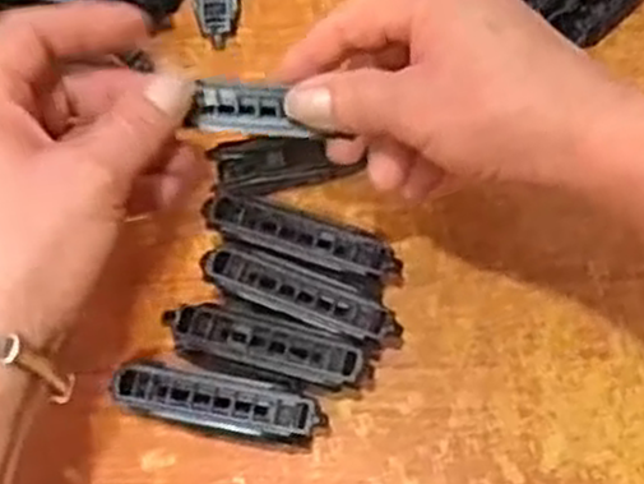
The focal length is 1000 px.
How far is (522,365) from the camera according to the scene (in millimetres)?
400

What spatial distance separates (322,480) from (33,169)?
0.161m

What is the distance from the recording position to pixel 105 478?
393mm

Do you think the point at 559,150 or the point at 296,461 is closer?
the point at 559,150

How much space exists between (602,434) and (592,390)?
0.018 metres

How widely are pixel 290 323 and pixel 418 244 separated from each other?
0.069 meters

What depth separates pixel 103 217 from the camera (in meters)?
0.320

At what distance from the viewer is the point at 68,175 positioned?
31.9cm

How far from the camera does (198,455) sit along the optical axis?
39.5cm

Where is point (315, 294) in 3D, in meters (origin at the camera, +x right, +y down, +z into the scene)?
(-0.002, 0.021, 0.397)

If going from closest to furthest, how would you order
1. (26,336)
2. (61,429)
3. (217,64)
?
(26,336)
(61,429)
(217,64)

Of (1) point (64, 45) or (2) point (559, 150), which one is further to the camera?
(1) point (64, 45)

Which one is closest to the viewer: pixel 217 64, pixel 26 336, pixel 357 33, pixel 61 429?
pixel 26 336

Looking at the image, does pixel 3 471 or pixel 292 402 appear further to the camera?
pixel 292 402

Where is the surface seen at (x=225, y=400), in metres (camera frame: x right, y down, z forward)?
(-0.036, 0.060, 0.383)

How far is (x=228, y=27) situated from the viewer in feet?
1.521

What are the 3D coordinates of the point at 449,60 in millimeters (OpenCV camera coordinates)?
(42, -59, 325)

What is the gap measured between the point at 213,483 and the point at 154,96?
0.488ft

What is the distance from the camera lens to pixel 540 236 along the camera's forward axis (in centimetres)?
42.1

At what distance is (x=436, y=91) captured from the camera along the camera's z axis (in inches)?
12.87

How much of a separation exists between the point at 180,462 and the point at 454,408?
0.109 metres

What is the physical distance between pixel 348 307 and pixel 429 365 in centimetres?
4.1

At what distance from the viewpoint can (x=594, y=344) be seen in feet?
1.319
